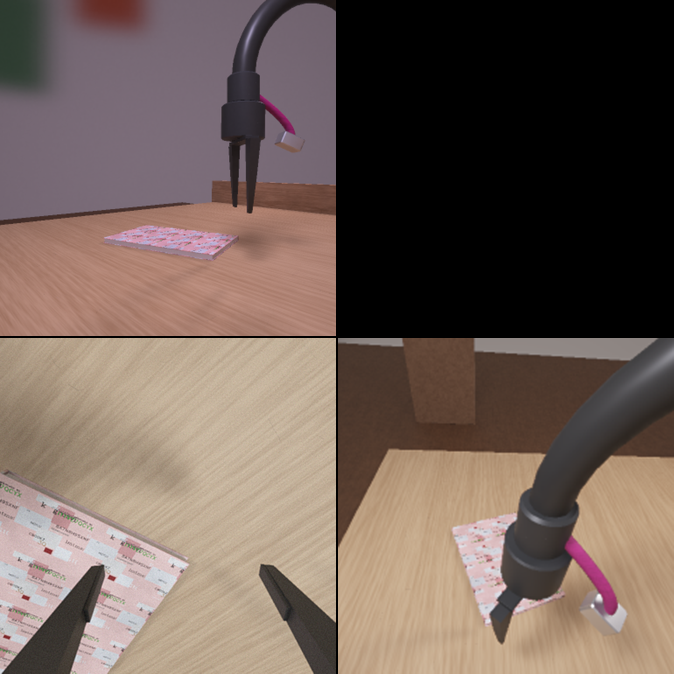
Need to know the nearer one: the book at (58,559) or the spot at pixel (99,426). The spot at pixel (99,426) is nearer the lens.
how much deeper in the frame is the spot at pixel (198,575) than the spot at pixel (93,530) Something like 3.5 cm.
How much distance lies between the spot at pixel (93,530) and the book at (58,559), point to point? ~4.3 cm
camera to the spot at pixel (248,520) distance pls I'd estimate 21.7 cm.
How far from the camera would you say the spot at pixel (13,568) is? Looks like 21.7 cm.
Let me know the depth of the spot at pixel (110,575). 22.4 cm.
